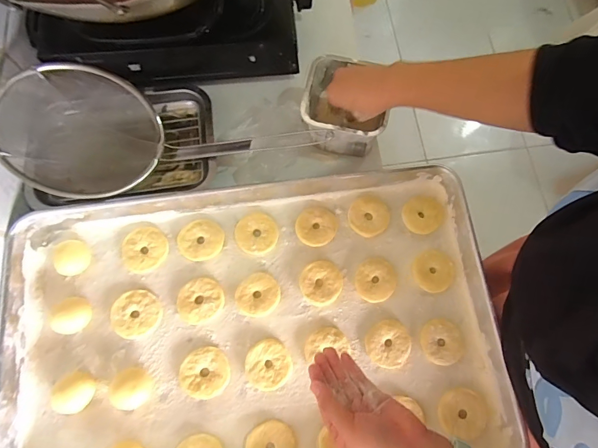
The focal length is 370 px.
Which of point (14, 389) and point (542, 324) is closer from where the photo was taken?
point (542, 324)

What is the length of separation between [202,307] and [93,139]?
303mm

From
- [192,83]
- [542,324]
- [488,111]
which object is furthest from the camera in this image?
[192,83]

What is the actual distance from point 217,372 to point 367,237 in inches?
10.54

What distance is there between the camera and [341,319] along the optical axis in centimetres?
50.5

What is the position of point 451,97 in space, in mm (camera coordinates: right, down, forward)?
(171, -141, 402)

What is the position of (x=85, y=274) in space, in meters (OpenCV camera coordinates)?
(-0.287, 0.070, 0.551)

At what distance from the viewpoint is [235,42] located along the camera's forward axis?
564 millimetres

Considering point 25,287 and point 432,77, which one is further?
point 25,287

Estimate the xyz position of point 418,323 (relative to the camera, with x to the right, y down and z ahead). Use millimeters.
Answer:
(165, 137, 492)

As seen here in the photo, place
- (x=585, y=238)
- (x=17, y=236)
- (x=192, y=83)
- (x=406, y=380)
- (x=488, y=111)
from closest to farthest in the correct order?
(x=585, y=238) → (x=488, y=111) → (x=406, y=380) → (x=17, y=236) → (x=192, y=83)

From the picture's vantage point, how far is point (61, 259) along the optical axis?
1.751 feet

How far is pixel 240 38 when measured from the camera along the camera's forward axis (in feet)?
1.840

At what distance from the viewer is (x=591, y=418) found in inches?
7.37

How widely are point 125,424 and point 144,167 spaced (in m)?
0.343

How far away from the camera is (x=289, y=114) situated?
1.886 ft

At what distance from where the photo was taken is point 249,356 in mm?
487

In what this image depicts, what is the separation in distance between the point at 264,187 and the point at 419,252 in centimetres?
24.1

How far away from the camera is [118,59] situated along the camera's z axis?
58.0 centimetres

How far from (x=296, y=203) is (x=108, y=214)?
0.834 feet

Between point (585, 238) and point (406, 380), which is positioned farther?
point (406, 380)

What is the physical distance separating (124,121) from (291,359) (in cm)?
43.2

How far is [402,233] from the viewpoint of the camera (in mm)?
539
